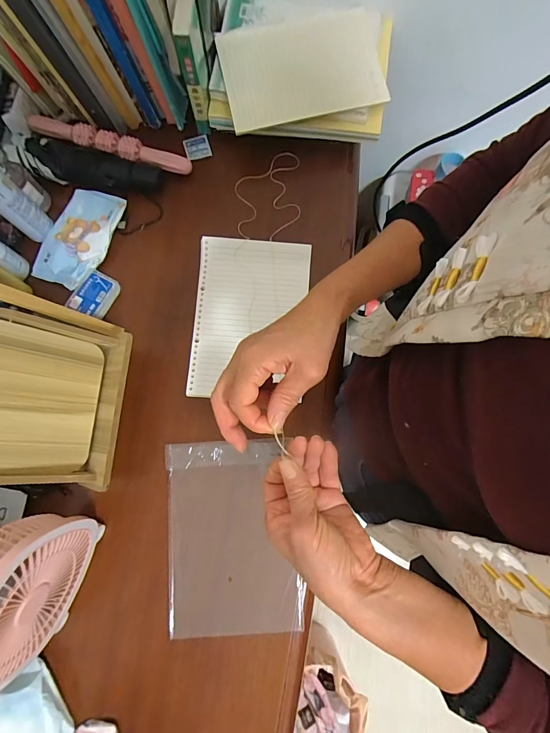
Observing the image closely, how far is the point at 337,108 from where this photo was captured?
571mm

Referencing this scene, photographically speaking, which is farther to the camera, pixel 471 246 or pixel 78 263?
pixel 78 263

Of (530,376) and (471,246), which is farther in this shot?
(471,246)

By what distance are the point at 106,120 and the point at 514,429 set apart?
750 mm

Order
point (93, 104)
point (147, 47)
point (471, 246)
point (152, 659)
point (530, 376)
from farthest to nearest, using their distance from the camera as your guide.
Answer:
point (93, 104) → point (147, 47) → point (152, 659) → point (471, 246) → point (530, 376)

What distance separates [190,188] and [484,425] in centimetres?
60.1

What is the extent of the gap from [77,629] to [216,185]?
0.71 metres

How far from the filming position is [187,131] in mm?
647

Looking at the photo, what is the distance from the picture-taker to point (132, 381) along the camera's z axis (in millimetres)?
543

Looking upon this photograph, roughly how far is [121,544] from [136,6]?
73.6 cm

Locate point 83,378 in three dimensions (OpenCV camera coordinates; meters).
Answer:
(-0.255, 0.017, 0.478)

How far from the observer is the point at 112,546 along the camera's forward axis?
51.2 cm

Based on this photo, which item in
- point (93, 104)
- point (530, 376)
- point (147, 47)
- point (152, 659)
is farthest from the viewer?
point (93, 104)

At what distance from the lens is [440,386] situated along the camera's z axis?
24.9cm

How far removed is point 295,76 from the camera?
609 mm

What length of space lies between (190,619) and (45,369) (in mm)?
383

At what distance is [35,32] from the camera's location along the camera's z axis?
19.34 inches

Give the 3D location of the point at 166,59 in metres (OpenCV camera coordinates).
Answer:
(-0.166, -0.469, 0.555)

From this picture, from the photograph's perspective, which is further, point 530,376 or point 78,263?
point 78,263

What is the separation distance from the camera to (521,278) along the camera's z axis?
0.610 ft

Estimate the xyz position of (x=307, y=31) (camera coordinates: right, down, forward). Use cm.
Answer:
(5.3, -54.6, 59.4)

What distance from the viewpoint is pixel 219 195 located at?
2.092 feet

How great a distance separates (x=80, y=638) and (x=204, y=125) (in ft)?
2.63
